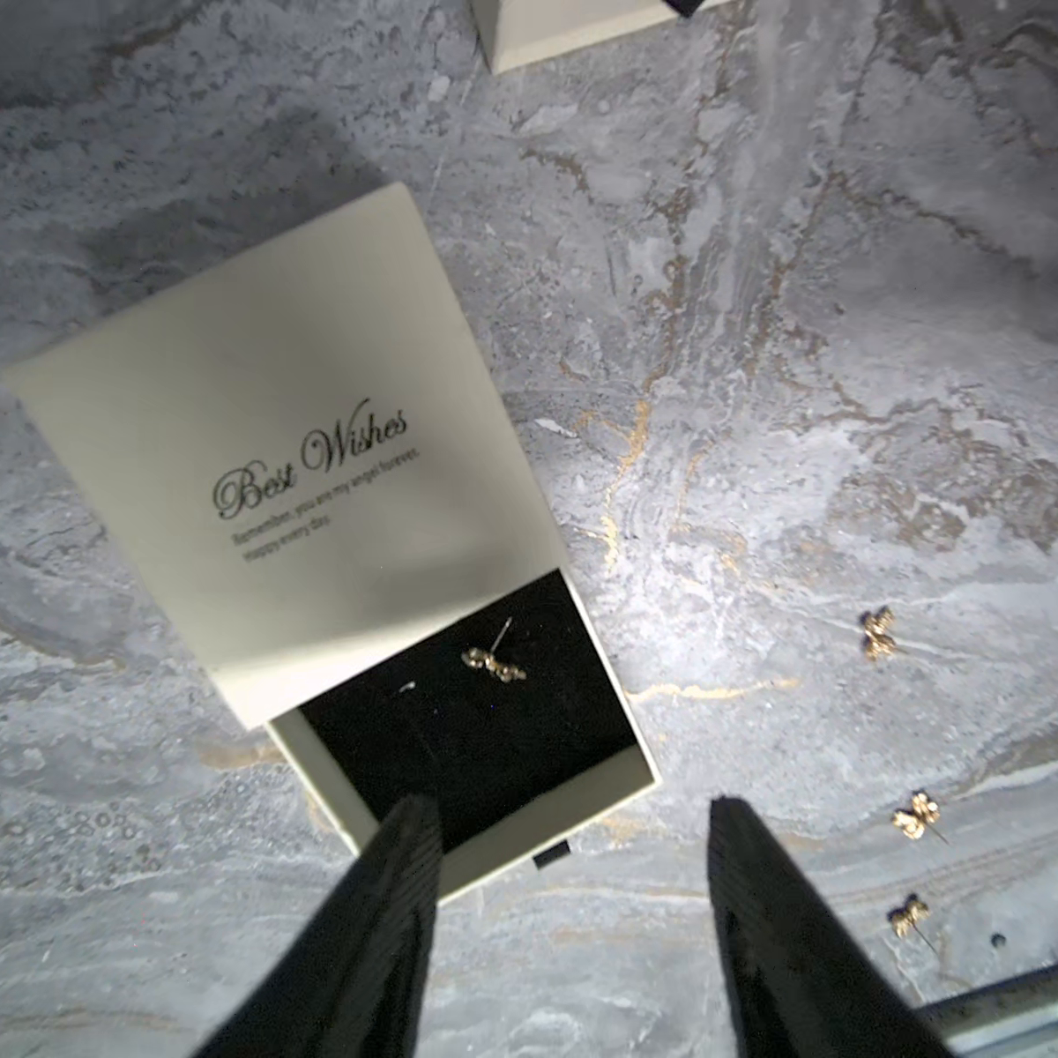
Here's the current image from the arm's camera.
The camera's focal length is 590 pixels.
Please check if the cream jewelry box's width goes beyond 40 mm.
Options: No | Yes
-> Yes
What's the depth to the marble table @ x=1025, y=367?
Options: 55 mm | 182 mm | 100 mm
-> 182 mm
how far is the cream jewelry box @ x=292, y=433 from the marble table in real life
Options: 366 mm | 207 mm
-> 207 mm
